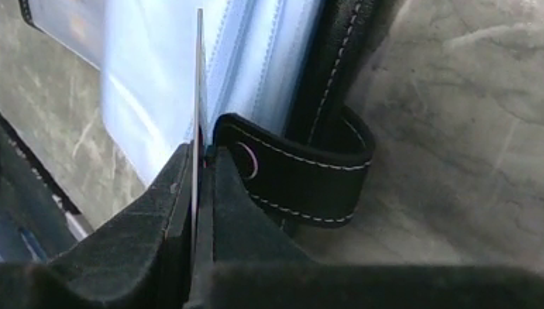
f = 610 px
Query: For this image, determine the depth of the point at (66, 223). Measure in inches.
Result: It's about 13 in away.
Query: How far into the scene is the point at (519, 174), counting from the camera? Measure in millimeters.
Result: It's roughly 124 mm from the lens.
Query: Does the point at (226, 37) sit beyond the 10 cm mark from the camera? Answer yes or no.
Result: yes
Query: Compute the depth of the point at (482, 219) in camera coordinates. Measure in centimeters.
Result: Close to 13 cm.
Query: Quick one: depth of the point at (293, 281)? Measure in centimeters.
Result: Roughly 3 cm.
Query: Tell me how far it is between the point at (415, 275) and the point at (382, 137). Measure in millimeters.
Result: 114 mm
